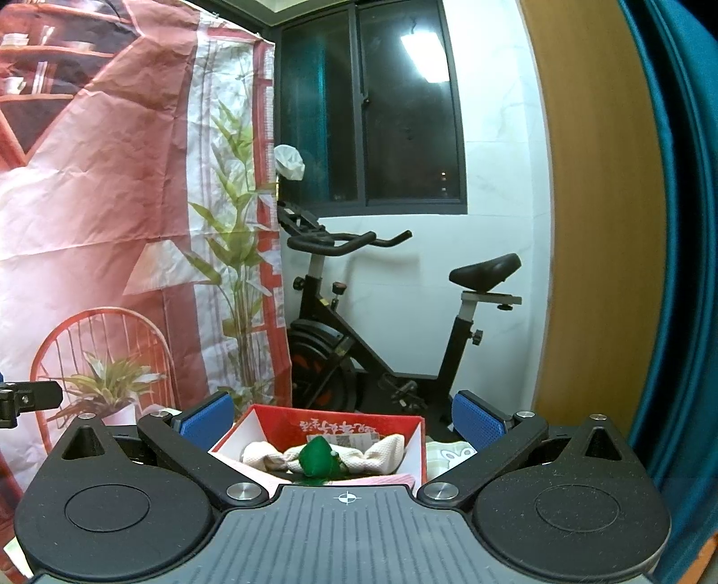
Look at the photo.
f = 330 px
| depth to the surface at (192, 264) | 33.4 in |
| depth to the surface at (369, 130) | 57.7 in |
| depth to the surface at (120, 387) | 26.0 in |
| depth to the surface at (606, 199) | 20.5 in |
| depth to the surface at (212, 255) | 35.9 in |
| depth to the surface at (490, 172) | 45.3 in |
